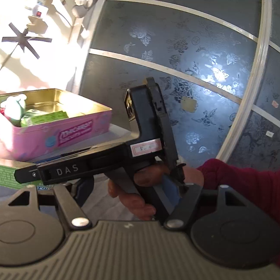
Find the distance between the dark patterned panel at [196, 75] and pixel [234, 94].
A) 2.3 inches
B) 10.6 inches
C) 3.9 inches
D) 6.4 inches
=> D
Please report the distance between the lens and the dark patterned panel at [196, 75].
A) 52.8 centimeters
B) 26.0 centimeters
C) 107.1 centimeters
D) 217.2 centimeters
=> A
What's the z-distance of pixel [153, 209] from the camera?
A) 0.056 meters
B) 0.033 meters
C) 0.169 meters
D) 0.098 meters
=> C
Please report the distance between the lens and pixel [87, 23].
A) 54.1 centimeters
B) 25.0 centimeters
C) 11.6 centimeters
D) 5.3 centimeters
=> A
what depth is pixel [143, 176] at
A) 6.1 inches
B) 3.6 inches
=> A
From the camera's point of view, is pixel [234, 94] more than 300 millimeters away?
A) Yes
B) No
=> A
